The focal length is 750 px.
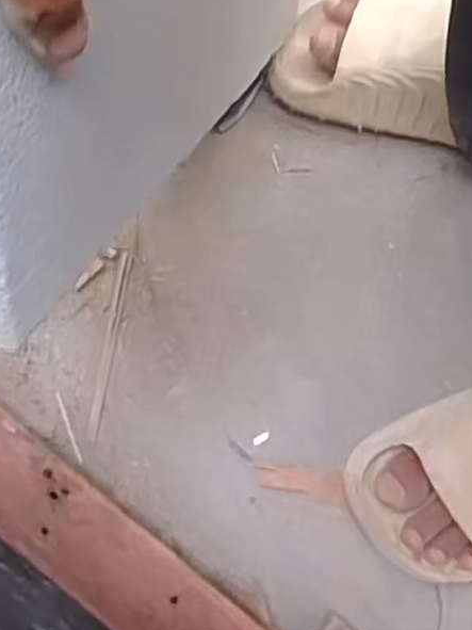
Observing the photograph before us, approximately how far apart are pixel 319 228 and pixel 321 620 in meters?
0.287

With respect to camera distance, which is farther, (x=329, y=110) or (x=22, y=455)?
(x=329, y=110)

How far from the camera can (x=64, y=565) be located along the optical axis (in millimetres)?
523

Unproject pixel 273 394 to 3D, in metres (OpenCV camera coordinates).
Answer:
(0.030, 0.059, 0.593)

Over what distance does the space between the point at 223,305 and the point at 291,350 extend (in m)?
0.064

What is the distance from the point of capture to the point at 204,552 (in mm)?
575

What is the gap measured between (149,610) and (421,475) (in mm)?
202

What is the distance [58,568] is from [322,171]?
1.147ft

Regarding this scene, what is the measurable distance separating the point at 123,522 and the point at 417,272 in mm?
289

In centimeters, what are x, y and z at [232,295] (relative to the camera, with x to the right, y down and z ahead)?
(-0.2, -1.7, 59.9)

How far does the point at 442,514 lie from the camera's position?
540 millimetres

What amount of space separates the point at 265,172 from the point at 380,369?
0.182 m

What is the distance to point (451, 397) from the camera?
563 millimetres

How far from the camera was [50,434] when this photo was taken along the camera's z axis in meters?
0.577

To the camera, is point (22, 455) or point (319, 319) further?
point (319, 319)

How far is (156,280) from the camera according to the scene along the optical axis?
600 millimetres

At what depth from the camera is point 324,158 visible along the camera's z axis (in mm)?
612

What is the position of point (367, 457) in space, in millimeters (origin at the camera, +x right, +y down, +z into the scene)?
(96, 101, 562)

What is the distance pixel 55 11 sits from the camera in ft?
0.810

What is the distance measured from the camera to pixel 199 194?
604 millimetres
